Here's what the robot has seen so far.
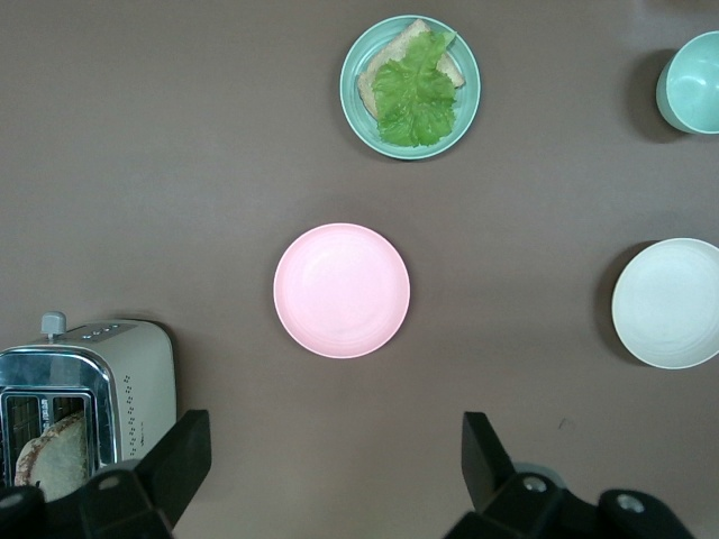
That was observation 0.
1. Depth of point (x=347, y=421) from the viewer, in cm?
That's 66.1 centimetres.
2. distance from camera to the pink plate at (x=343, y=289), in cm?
The pink plate at (x=343, y=289) sits about 63.9 centimetres away.
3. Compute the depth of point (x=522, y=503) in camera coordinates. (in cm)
9.9 centimetres or so.
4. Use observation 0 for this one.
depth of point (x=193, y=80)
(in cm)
Maybe 61.1 centimetres.
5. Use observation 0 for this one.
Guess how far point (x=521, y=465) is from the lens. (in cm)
Maybe 67.3 centimetres.
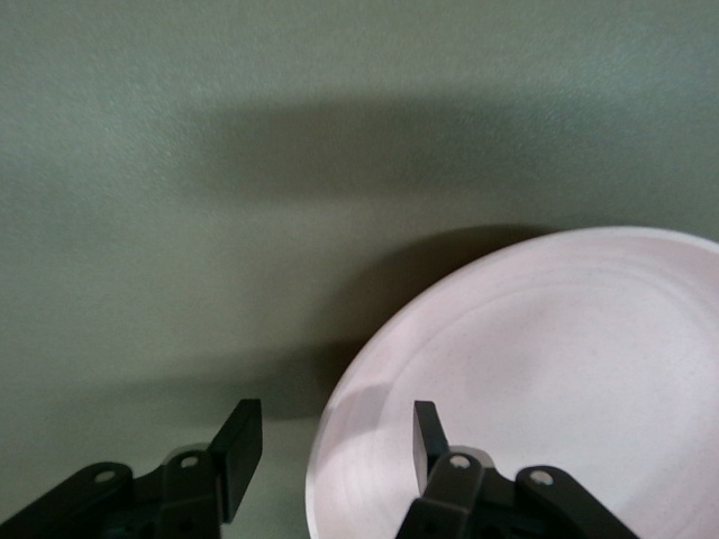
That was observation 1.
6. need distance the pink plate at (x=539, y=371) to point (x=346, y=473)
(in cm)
About 8.3 centimetres.
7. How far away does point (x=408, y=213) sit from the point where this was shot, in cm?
It's 15.1 centimetres away.
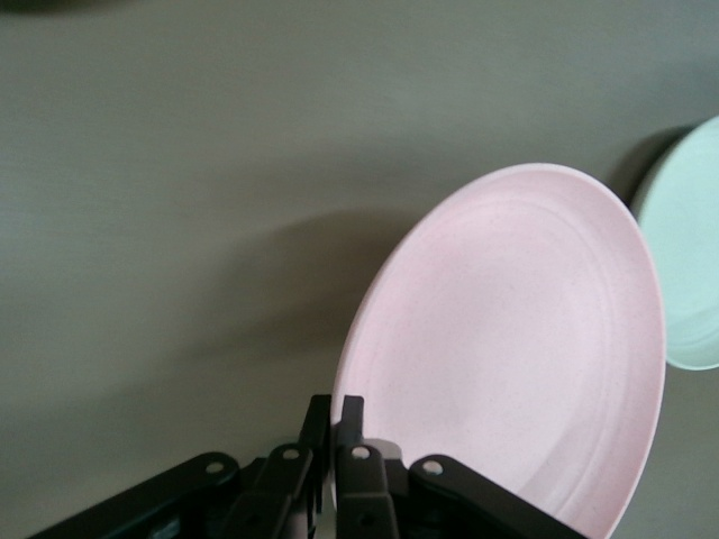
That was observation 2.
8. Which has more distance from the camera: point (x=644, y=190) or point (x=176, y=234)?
Point (x=644, y=190), I'd say.
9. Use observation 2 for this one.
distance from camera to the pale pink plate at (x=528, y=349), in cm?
Looks like 19.5 centimetres.
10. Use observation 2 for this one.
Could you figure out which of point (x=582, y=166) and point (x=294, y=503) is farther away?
Point (x=582, y=166) is the more distant one.
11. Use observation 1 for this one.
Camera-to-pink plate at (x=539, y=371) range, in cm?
Estimated at 16.7 centimetres.
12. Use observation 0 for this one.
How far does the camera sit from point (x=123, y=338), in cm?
53.9 centimetres from the camera.
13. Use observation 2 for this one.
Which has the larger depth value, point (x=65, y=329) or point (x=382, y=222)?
That would be point (x=382, y=222).
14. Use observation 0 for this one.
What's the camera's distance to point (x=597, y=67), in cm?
About 61.5 centimetres.
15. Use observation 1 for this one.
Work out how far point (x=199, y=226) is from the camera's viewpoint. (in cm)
14.6 centimetres.
